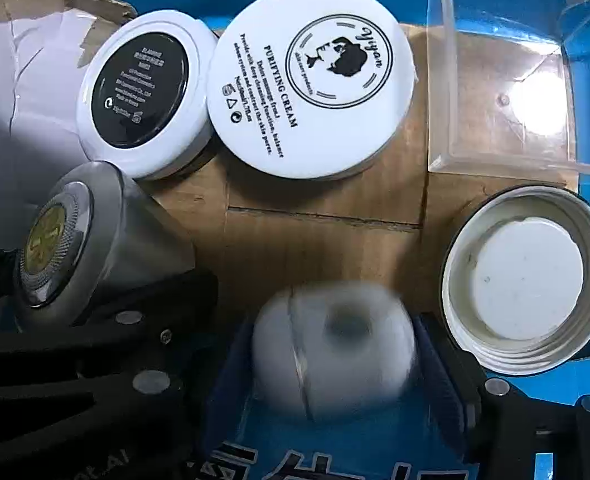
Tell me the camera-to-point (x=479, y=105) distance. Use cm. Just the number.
10.9
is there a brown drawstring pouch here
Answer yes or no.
No.
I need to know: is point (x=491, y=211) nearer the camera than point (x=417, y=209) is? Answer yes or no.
Yes.
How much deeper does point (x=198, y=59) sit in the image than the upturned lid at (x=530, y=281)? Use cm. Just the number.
2.0
